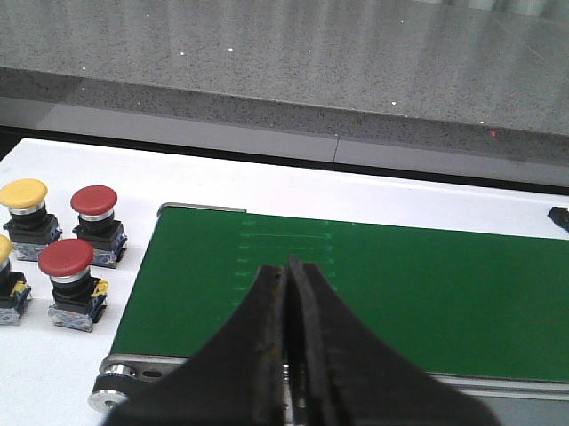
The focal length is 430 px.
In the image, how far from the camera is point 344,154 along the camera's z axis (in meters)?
0.590

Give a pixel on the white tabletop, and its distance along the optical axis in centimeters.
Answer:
[53,374], 33.5 centimeters

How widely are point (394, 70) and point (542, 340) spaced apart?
44.8cm

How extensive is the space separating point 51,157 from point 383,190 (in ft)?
1.402

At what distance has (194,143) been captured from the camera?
23.24 inches

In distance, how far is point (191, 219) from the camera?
38.8 cm

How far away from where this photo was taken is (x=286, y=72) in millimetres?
610

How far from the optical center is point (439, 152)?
0.579 metres

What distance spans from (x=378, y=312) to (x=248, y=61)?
0.428 meters

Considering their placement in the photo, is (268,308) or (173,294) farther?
(173,294)

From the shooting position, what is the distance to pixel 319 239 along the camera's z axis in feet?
1.264

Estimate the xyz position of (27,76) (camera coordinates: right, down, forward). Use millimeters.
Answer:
(-315, -142, 536)

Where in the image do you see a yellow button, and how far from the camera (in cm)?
[24, 194], 38.1 cm

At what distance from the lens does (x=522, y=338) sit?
0.322m

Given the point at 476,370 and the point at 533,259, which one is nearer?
the point at 476,370

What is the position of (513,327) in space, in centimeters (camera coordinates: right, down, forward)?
(17.0, 10.1, 32.8)

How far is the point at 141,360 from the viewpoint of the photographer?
0.912ft

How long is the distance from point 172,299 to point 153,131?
0.321m

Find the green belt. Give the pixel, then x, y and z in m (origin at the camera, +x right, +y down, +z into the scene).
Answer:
(400,294), at (0.091, 0.080, 0.344)

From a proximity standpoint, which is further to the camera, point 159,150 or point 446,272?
point 159,150
